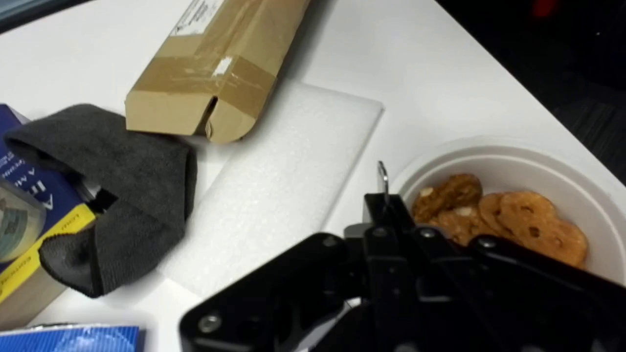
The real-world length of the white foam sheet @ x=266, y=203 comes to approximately 9 inches.
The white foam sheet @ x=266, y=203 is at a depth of 13 inches.
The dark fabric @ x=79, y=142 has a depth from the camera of 13 inches.
